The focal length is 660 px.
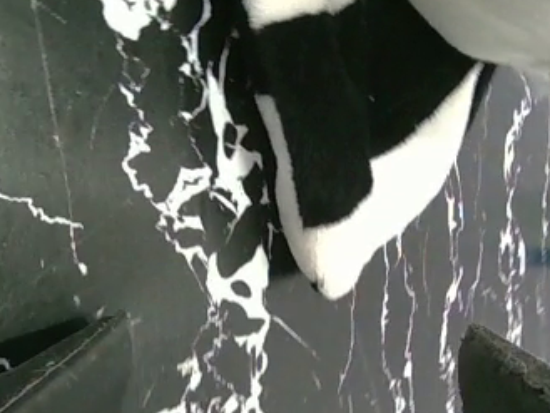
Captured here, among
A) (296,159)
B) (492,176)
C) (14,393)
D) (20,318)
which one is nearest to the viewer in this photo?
(14,393)

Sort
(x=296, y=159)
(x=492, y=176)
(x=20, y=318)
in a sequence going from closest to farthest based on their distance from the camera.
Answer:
(x=20, y=318), (x=296, y=159), (x=492, y=176)

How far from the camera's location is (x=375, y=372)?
0.854ft

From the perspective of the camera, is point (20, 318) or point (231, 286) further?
point (231, 286)

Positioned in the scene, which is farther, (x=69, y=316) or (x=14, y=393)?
(x=69, y=316)

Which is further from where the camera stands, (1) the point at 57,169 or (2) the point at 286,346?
(2) the point at 286,346

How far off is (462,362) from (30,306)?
0.303 feet

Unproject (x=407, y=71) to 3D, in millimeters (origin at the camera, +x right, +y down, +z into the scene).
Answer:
(41, -42, 206)

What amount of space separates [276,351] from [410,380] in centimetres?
10.8

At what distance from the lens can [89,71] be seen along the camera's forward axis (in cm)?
14.7

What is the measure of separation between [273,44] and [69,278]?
0.076 m

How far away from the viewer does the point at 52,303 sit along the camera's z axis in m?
0.141

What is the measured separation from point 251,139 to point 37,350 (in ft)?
0.281

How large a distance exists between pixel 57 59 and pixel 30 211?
0.032 m

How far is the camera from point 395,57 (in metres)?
0.203

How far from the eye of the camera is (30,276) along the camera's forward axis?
0.136m

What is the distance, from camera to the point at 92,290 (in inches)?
5.86

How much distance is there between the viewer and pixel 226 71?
0.183m

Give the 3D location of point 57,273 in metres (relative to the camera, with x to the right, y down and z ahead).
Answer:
(-0.046, 0.014, 0.141)

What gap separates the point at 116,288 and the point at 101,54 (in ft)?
0.174

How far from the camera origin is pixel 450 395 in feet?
1.078

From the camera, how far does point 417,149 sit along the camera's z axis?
0.719ft

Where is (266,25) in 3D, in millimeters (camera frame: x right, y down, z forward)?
(-2, -45, 166)
